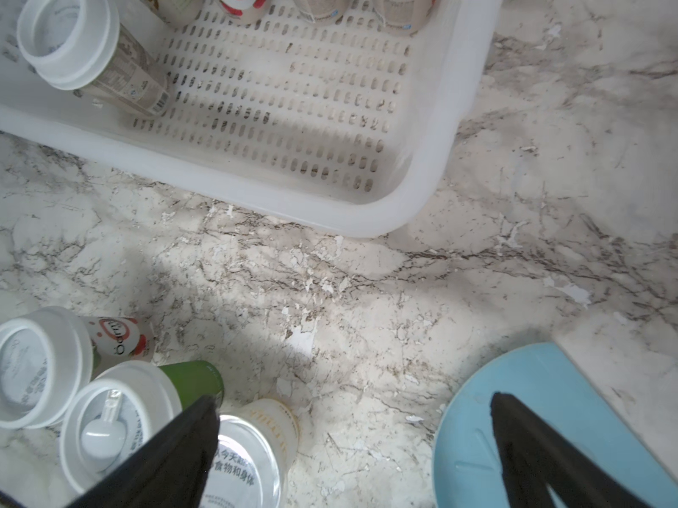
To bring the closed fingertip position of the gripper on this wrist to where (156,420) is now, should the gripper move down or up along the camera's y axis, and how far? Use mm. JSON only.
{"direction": "down", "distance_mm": 39}

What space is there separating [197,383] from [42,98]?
0.247 meters

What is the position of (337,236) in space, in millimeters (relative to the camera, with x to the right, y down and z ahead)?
(0, -14, 235)

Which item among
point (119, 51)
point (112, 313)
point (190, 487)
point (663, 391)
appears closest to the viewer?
point (190, 487)

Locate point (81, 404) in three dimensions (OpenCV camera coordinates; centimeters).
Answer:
(-15.5, 8.5, 17.7)

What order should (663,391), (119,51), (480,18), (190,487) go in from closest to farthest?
(190,487) < (480,18) < (663,391) < (119,51)

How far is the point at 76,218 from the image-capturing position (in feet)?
0.957

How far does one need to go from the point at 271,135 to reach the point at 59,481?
345mm

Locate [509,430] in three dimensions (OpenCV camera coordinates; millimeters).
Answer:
(54, 52, 89)

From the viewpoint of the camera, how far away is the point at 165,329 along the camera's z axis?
0.847ft

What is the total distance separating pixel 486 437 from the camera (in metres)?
0.195

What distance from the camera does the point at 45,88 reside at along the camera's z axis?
0.240m

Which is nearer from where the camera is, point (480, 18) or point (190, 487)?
point (190, 487)

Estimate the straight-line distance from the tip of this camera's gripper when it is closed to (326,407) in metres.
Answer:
0.141

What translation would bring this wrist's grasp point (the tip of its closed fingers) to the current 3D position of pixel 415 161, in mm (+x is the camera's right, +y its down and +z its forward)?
(30, -88, 30)

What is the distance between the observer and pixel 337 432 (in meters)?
0.218

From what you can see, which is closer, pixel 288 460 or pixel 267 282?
pixel 288 460

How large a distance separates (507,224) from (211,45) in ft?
0.999

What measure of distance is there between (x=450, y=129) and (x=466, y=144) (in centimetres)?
11.6

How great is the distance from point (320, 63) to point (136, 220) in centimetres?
21.9

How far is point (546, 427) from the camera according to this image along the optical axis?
7.8 cm

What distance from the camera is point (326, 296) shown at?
0.758 ft

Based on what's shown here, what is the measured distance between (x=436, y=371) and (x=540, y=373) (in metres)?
0.067

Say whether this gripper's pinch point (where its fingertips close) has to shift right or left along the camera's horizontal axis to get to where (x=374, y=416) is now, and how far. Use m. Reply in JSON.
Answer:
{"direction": "right", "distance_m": 0.023}

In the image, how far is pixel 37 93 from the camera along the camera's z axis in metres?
0.235

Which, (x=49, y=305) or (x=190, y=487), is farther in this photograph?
(x=49, y=305)

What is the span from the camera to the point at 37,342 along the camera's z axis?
0.189 m
